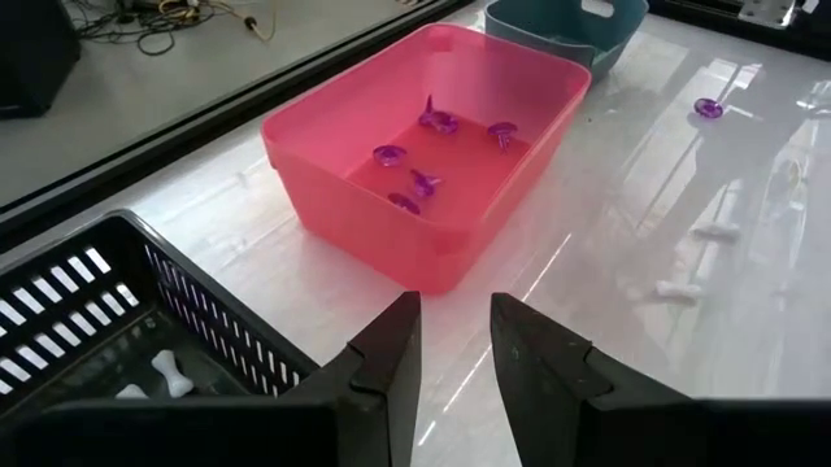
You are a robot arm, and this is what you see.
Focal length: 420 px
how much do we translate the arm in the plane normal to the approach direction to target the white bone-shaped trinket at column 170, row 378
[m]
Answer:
0.121 m left, 0.067 m down
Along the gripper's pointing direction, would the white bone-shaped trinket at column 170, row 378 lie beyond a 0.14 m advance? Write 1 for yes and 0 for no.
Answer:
0
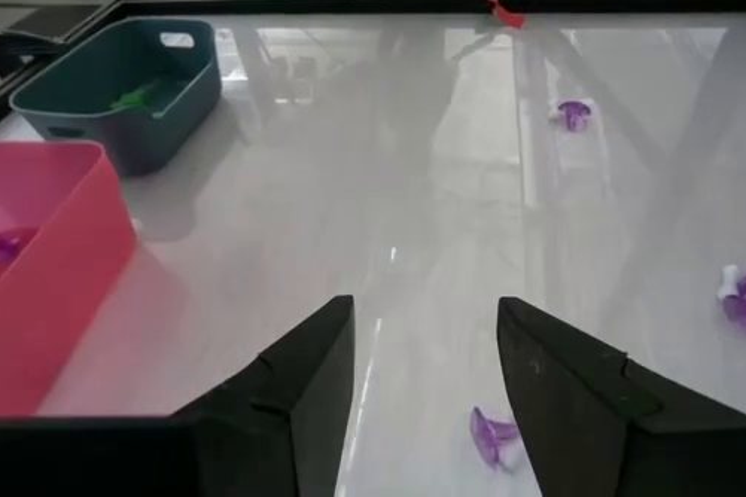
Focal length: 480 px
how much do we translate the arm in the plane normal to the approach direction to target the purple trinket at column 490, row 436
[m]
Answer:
0.037 m right, 0.102 m down
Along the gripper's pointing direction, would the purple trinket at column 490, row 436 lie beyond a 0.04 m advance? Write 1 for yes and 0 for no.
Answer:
1
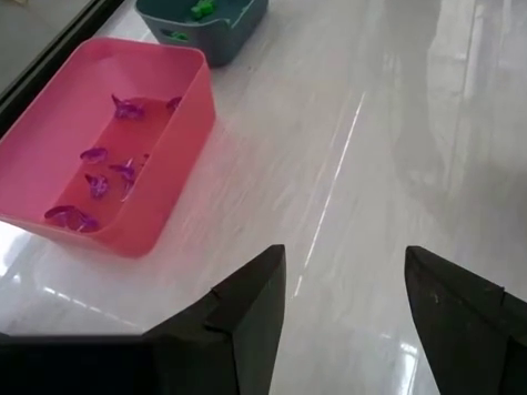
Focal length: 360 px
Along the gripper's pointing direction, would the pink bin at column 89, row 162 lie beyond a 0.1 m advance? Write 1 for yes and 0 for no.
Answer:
1
